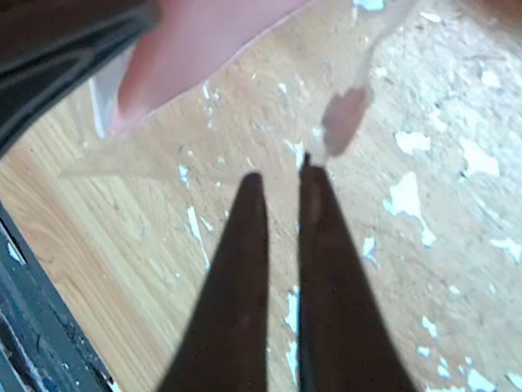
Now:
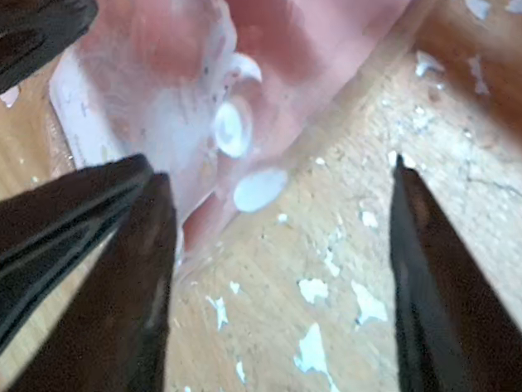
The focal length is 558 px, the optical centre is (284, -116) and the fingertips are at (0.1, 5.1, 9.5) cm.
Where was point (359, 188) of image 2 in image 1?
[484, 46]
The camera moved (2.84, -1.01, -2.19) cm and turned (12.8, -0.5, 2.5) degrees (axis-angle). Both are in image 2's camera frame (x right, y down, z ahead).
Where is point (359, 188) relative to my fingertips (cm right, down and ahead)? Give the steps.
Match in image 1: (484, 46)
Lens distortion: small
With the camera's turn undone = (484, 46) rotated by (-12.8, 0.5, -2.5) degrees = (520, 184)
Shift in x = 520 - 359 = 161 px
Pixels from centre = 520 - 284 = 236 px
Depth = (focal length * move right - pixels from centre * move ahead) / shift = (558 * 2.84 - 236 * (-2.19)) / 161 = (1584.72 - (-516.84)) / 161 = 2101.56 / 161 = 13.1 cm
Right of the camera ≈ 1.7 cm
Down from the camera ≈ 6.7 cm
Offset = (right, down, depth) - fingertips = (1.7, 6.7, 13.1) - (0.1, 5.1, 9.5) = (1.6, 1.6, 3.6) cm
Between the fingers? no
